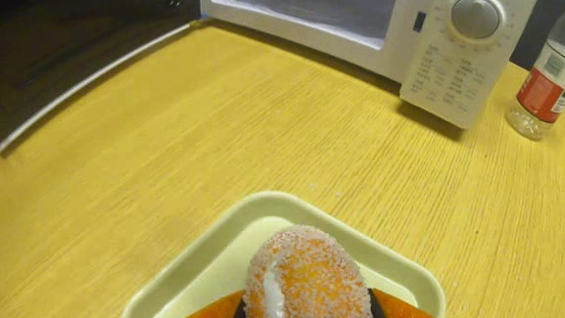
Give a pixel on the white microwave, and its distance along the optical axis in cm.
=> (462, 4), 18.6cm
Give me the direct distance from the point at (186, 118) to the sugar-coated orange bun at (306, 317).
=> 22.2cm
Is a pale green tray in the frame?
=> Yes
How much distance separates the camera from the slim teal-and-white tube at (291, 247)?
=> Not visible
